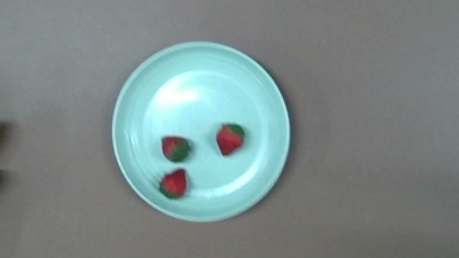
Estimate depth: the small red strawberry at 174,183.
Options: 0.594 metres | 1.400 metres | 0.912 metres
0.594 metres
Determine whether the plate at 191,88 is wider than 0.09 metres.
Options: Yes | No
Yes
